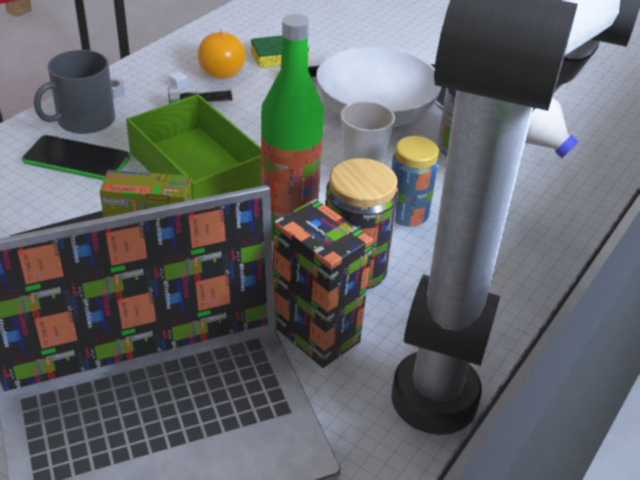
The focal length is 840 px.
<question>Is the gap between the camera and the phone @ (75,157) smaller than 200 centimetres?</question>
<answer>Yes</answer>
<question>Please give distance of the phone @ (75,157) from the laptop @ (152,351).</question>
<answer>Estimated: 41.1 centimetres.</answer>
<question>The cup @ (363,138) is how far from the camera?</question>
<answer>The depth is 115.7 centimetres.</answer>
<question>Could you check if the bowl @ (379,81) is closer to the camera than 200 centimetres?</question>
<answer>Yes</answer>
